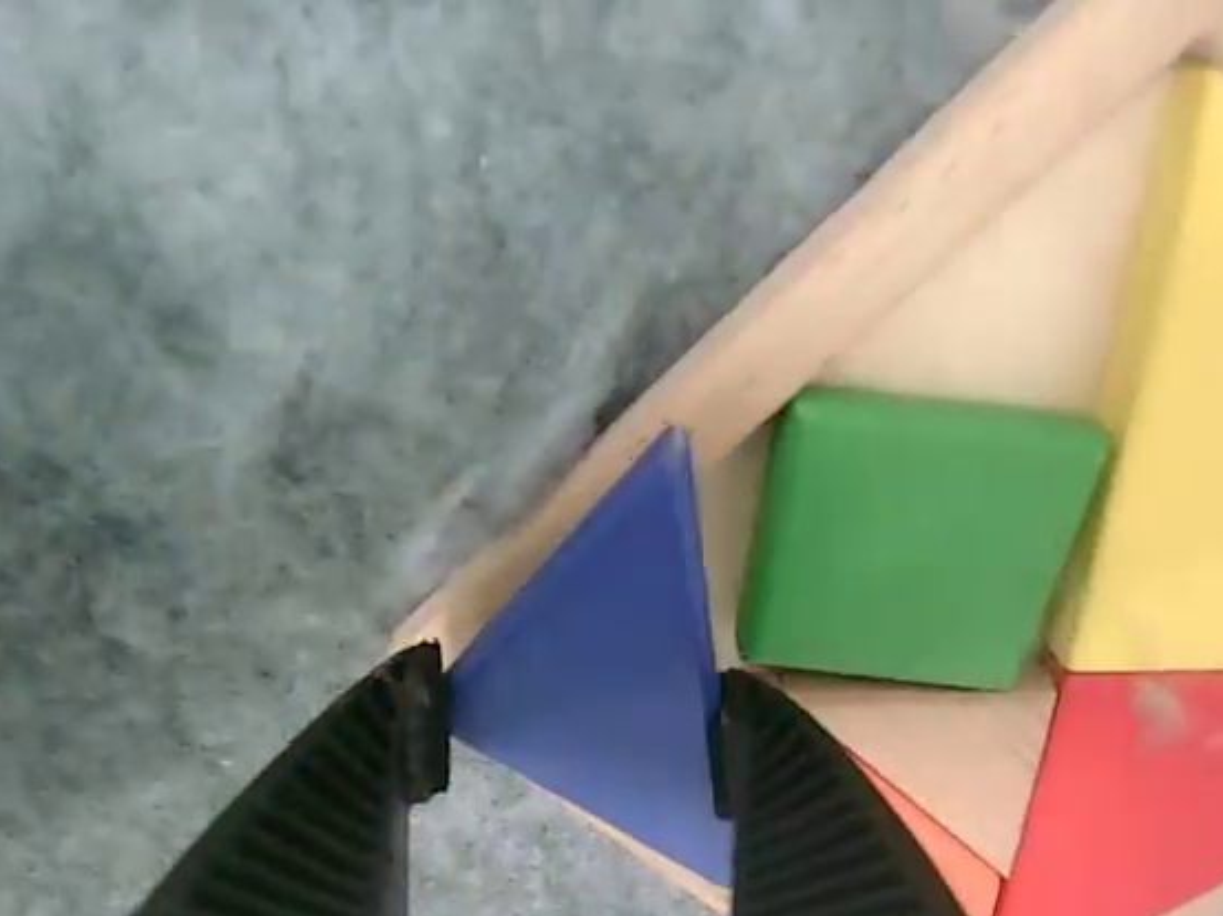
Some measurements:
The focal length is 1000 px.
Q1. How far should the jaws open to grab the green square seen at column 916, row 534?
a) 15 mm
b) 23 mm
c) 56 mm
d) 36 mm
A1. d) 36 mm

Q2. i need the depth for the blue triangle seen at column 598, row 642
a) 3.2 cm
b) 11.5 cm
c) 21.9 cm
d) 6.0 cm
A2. b) 11.5 cm

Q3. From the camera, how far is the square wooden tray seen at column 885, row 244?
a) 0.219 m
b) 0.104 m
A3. b) 0.104 m

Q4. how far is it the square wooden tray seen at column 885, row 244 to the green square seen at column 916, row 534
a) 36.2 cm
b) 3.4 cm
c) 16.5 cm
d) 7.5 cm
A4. b) 3.4 cm

